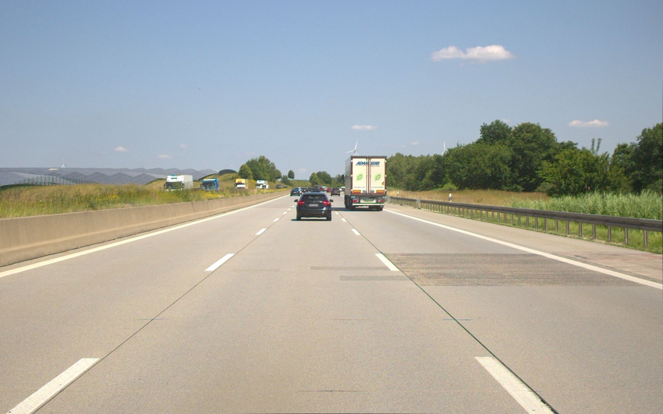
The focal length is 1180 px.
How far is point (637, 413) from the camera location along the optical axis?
8088 millimetres

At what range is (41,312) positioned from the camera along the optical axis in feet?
47.7

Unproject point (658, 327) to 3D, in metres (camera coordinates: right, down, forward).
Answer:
(3.72, 1.40, 13.35)

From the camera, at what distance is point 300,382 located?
9397 millimetres

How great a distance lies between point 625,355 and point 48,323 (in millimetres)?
6348

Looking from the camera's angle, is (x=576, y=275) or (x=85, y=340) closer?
(x=85, y=340)

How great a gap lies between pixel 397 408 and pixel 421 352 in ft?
10.0

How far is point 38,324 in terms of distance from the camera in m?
13.3

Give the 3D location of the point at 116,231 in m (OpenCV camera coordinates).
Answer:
(-6.31, 0.85, 35.11)

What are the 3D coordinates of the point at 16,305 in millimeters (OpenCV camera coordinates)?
(-4080, 1332, 15412)

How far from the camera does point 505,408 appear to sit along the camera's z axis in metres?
8.26

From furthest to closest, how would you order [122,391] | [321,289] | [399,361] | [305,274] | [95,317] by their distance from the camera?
1. [305,274]
2. [321,289]
3. [95,317]
4. [399,361]
5. [122,391]

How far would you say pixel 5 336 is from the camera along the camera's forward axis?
39.8 feet

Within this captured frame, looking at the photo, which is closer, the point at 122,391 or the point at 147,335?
the point at 122,391

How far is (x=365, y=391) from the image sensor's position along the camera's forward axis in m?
8.95

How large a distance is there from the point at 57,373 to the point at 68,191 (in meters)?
23.4

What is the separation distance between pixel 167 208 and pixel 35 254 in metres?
22.1

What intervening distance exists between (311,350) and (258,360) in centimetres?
88

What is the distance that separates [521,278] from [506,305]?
15.2ft

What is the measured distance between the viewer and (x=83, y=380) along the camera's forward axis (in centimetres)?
941

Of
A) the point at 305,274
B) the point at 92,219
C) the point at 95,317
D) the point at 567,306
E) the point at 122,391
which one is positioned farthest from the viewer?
the point at 92,219

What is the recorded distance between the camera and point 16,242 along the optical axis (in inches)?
945
